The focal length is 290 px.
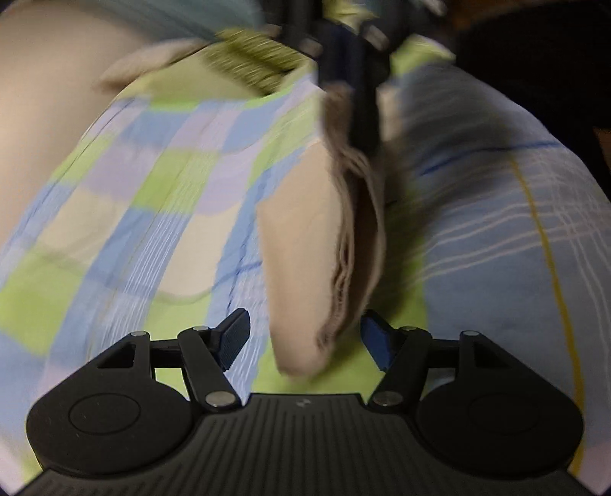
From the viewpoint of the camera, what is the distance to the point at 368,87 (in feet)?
0.315

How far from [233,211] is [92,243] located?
286 mm

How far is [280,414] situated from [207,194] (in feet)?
1.765

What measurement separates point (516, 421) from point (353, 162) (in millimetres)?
99

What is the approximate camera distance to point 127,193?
0.512 meters

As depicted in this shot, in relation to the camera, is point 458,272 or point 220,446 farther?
point 458,272

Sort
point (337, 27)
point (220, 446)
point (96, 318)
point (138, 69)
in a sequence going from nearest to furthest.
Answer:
point (220, 446) → point (337, 27) → point (96, 318) → point (138, 69)

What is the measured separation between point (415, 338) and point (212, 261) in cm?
36.1

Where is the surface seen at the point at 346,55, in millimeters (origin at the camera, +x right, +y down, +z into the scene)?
(17, -74, 92)

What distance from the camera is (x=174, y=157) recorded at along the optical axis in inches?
23.37

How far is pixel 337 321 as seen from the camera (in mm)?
132

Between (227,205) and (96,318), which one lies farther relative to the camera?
(227,205)

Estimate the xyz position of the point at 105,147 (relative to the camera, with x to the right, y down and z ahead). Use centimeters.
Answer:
(-48.6, -23.9, 54.6)

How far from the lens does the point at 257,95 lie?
1088 mm

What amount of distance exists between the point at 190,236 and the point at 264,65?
3.155ft

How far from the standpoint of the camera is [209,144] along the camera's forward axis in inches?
24.45

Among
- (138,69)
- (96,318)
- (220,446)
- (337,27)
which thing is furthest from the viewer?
(138,69)

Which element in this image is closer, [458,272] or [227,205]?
[458,272]

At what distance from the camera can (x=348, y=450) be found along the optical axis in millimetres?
44

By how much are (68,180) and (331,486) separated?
0.709 meters

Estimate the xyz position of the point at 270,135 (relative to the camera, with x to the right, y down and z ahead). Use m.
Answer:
(-0.059, -0.203, 0.497)

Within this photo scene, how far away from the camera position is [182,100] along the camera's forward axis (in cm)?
69.7

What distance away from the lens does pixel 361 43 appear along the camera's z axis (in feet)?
0.282
